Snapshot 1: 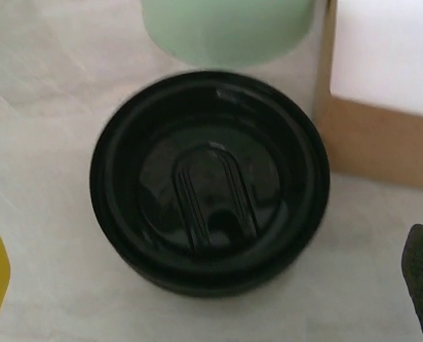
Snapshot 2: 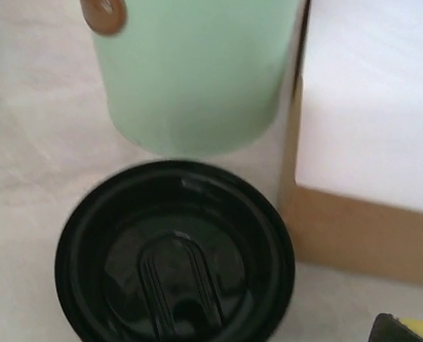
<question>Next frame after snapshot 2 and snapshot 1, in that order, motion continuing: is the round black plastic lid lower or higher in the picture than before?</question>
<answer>Higher.</answer>
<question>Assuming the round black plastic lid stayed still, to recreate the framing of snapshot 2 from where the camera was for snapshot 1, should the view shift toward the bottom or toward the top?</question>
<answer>Toward the top.</answer>
